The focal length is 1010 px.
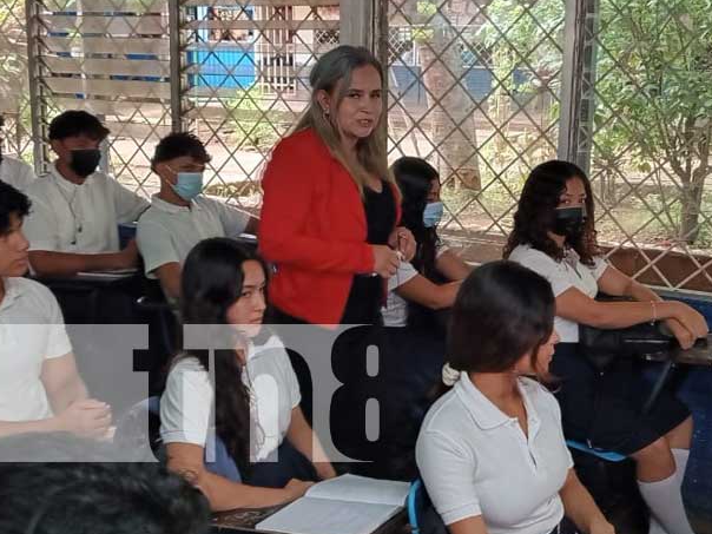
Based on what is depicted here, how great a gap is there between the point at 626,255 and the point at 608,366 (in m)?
0.83

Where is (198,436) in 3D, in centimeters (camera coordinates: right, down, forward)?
(-29, 32, 189)

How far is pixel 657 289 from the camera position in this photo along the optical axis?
318cm

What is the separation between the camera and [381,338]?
2.56 meters

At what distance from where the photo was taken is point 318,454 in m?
2.18

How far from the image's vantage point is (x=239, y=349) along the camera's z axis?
204 cm

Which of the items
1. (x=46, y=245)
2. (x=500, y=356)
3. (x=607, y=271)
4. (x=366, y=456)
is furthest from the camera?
(x=46, y=245)

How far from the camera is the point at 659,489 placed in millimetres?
2569

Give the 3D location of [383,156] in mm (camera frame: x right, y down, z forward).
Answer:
(69, -276, 2518)

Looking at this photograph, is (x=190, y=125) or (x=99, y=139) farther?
(x=190, y=125)

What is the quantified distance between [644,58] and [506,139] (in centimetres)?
54

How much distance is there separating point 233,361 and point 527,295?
1.97 ft

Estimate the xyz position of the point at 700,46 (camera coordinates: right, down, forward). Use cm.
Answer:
(107, -69, 314)

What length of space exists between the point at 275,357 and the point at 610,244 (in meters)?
1.69

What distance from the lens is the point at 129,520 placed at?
69 cm

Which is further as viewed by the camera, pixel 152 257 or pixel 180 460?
pixel 152 257

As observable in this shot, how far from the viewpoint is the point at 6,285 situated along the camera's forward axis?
2.27 metres

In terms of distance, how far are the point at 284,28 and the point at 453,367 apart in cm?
238

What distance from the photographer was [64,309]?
3.25 meters

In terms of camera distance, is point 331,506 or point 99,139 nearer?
point 331,506

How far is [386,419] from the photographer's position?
7.70 ft

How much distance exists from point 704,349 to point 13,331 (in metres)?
1.70

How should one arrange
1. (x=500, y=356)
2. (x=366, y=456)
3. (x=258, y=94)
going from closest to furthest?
1. (x=500, y=356)
2. (x=366, y=456)
3. (x=258, y=94)
